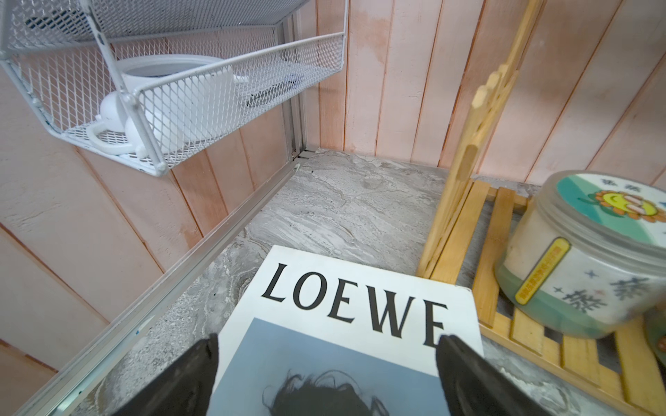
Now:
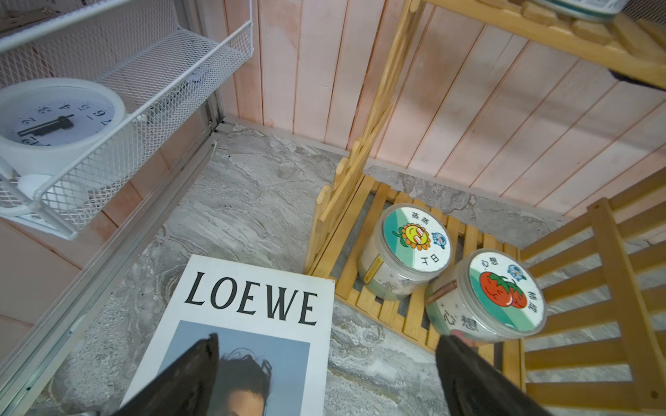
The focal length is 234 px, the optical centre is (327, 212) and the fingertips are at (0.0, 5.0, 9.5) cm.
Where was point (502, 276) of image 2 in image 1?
out of view
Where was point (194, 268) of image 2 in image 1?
[274, 259]
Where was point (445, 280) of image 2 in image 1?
out of view
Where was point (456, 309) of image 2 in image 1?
out of view
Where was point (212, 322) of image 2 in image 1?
[294, 325]
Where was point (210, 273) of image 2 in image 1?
[293, 266]
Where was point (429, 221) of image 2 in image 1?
[642, 189]
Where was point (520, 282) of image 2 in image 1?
out of view
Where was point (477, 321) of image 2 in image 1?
out of view
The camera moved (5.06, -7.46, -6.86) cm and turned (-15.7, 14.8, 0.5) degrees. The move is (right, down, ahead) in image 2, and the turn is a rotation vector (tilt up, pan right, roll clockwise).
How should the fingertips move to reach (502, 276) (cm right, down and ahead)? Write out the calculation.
In image 1: out of view, so can't triangulate
Depth by eye ≈ 23.5 cm
Right of the camera ≈ 17.7 cm
Down from the camera ≈ 6.1 cm
From the fingertips = (right, down, depth) - fingertips = (17.7, 6.1, 23.5) - (0.0, 5.0, 9.5) = (17.7, 1.1, 14.0) cm
Would the fingertips close on that exact spot? no
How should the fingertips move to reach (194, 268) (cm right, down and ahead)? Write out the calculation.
In image 1: (274, 259)
Lens distortion: small
With the camera's turn undone = (274, 259) rotated by (15.7, -14.8, -0.5) degrees = (206, 196)
Disparity in y = 196 - 268 = -72 px
Pixels from centre = 196 - 212 = -16 px
Depth = (focal length · move down - pixels from centre · move ahead) / disparity = (234 · (-7.46) - (-16) · (-6.86)) / (-72) = (-1745.64 - 109.76) / (-72) = -1855.4 / (-72) = 25.8 cm
Right of the camera ≈ -14.7 cm
Down from the camera ≈ 5.8 cm
From the fingertips = (right, down, depth) - fingertips = (-14.7, 5.8, 25.8) - (0.0, 5.0, 9.5) = (-14.7, 0.8, 16.3) cm
Would the fingertips close on that exact spot? no
